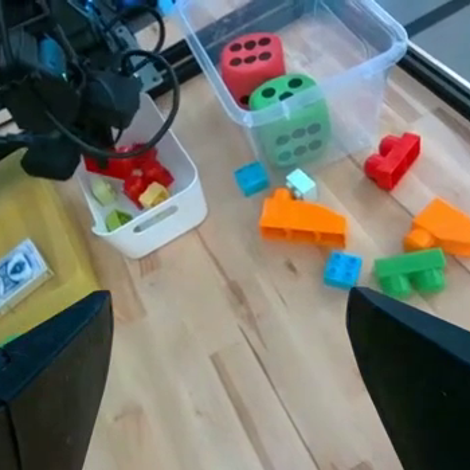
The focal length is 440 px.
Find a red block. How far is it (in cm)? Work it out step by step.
Position in the image: (386, 167)
Edge pixels: (375, 181), (411, 133)
Apparent size = √((411 − 375)² + (181 − 133)²) = 60 px
Real size ≈ 6.8 cm
Depth = focal length × real size ÷ apparent size = 440 × 6.8 ÷ 60 = 49.9 cm
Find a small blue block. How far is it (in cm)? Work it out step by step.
Position in the image: (341, 273)
Edge pixels: (325, 266), (359, 274)
Apparent size = √((359 − 325)² + (274 − 266)²) = 35 px
Real size ≈ 3.5 cm
Depth = focal length × real size ÷ apparent size = 440 × 3.5 ÷ 35 = 44.0 cm
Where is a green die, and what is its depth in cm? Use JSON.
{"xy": [294, 136], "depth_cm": 46.1}
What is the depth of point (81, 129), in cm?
47.4
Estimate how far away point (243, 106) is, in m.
0.580
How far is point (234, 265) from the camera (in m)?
0.516
